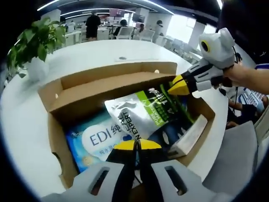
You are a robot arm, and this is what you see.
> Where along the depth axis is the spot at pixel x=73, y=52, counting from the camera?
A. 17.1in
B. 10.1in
A
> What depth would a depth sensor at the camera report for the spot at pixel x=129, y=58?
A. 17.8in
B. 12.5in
A
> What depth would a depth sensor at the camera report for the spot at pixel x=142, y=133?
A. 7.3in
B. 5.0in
B
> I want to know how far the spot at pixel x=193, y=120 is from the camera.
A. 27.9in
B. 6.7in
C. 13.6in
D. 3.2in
B
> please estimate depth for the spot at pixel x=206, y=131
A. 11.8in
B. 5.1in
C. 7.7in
B
